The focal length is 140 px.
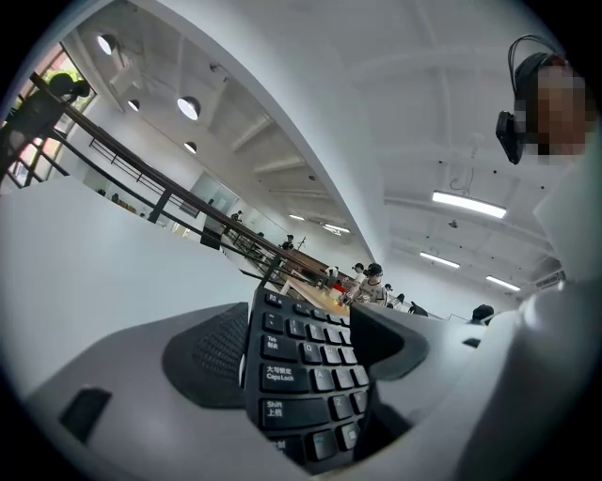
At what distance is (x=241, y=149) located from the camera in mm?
4808

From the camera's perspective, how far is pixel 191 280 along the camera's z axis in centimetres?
33.4

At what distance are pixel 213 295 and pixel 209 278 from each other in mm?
97

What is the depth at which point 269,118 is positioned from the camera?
2924 mm

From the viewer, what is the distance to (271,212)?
21.782ft

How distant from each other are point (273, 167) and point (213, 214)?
459.2 cm

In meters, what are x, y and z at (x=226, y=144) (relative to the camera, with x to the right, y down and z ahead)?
(-2.949, -3.771, 4.744)

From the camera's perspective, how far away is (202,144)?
430.7 centimetres

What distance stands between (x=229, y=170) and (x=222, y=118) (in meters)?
2.31

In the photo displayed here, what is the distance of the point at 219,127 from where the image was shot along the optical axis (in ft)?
12.48

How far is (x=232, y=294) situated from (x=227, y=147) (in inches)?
259.38

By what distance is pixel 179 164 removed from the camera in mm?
4091

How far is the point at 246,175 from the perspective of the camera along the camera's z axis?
600.5cm

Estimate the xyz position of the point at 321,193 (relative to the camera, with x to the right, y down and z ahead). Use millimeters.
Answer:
(763, -1600, 4910)

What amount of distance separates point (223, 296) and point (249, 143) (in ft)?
17.58

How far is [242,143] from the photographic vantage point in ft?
14.31

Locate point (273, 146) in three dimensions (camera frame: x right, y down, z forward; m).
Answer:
(-0.816, -2.837, 3.913)
